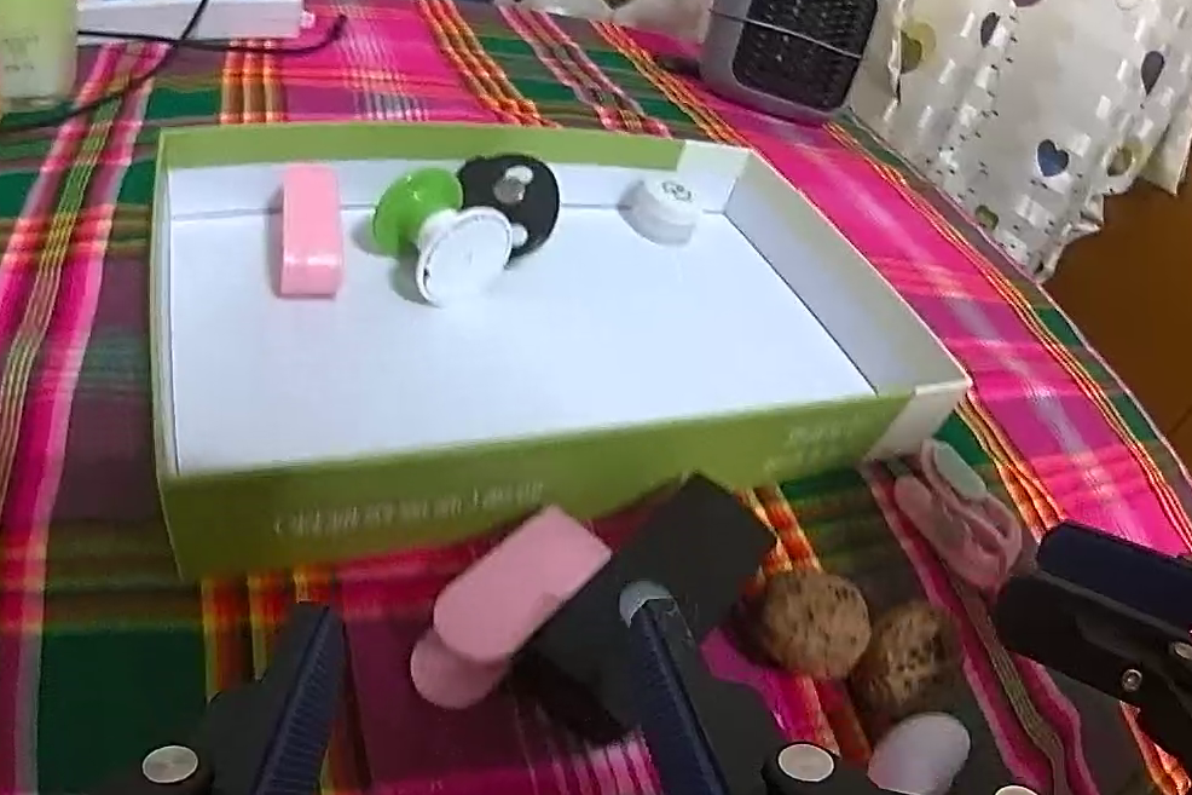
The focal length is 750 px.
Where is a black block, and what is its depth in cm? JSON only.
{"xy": [693, 539], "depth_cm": 16.0}
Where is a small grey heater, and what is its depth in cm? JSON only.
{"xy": [793, 18], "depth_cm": 40.2}
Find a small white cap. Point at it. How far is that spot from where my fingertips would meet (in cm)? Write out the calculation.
Where the fingertips would meet: at (483, 625), depth ≈ 13.1 cm
Small white cap: at (660, 206), depth ≈ 27.4 cm
Forward = object depth − fingertip depth = 27.4 − 13.1 = 14.3 cm
Right of the fingertips ≈ 6.8 cm
Down from the fingertips ≈ -12.2 cm
Total distance = √(forward² + right² + down²) = √(14.3² + 6.8² + (-12.2)²) = 20.0 cm
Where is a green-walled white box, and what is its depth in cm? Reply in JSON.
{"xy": [521, 496], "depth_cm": 16.3}
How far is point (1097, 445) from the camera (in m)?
0.272
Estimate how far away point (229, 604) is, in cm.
14.8
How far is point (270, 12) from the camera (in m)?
0.364
